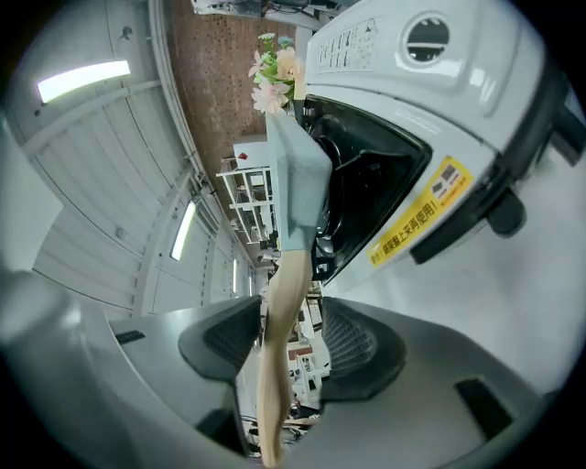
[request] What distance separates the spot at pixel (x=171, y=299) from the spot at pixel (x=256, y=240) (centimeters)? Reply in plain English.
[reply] The Euclidean distance from the spot at pixel (x=171, y=299) to the spot at pixel (x=256, y=240) measures 343.3 cm.
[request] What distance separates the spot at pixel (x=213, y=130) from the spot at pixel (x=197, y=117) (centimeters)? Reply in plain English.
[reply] The Euclidean distance from the spot at pixel (x=213, y=130) to the spot at pixel (x=197, y=117) measures 45.4 cm.
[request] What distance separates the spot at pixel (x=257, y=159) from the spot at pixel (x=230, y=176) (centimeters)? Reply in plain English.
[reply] The Euclidean distance from the spot at pixel (x=257, y=159) to the spot at pixel (x=230, y=176) measures 98.5 cm.
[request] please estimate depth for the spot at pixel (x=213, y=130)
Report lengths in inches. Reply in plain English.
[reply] Relative to the camera, the spot at pixel (x=213, y=130) sits at a depth of 93.0 in.
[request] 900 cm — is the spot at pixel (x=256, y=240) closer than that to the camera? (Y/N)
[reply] Y
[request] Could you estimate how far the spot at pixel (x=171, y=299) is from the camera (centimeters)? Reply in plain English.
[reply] The estimated depth of the spot at pixel (x=171, y=299) from the camera is 197.0 cm.
